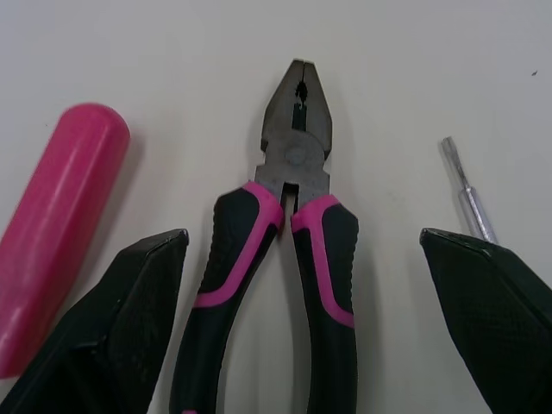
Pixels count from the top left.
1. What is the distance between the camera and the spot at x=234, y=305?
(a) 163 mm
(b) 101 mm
b
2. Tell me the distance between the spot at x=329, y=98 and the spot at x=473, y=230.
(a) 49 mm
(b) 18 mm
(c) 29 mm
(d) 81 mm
d
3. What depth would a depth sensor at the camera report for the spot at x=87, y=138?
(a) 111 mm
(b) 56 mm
a
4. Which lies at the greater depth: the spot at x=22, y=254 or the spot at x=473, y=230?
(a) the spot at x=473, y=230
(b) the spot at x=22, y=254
a
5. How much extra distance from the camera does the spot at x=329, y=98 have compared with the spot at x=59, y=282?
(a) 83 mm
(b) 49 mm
b
